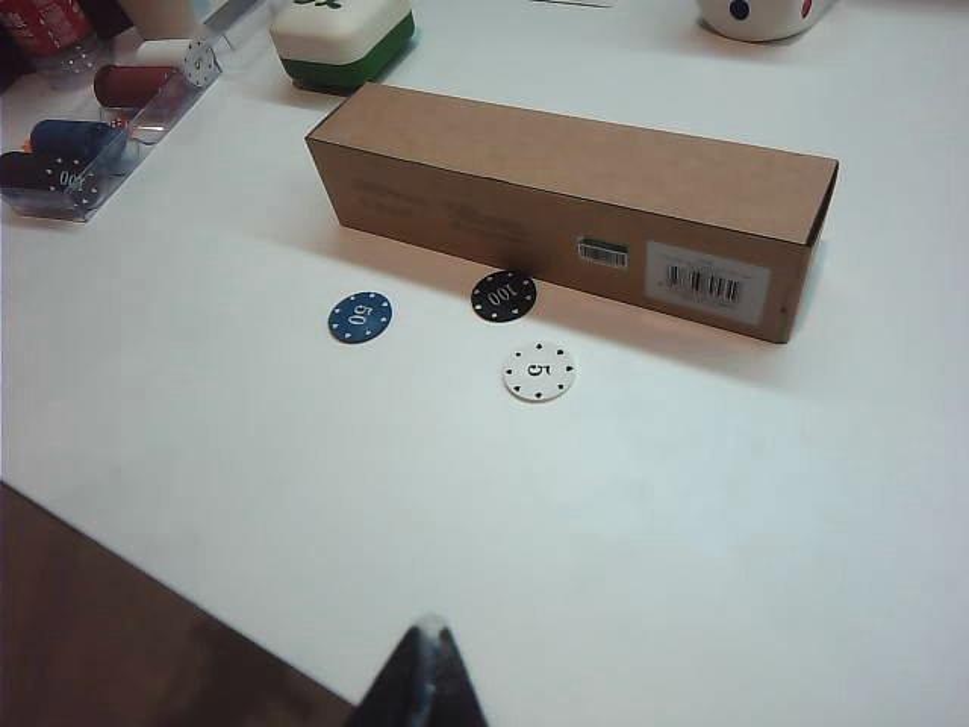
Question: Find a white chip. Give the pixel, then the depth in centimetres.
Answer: (539, 371), 36.5cm

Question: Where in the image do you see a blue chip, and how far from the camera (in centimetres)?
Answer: (361, 317), 41.1cm

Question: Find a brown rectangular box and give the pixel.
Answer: (576, 212)

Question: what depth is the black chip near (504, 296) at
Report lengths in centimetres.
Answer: 40.3

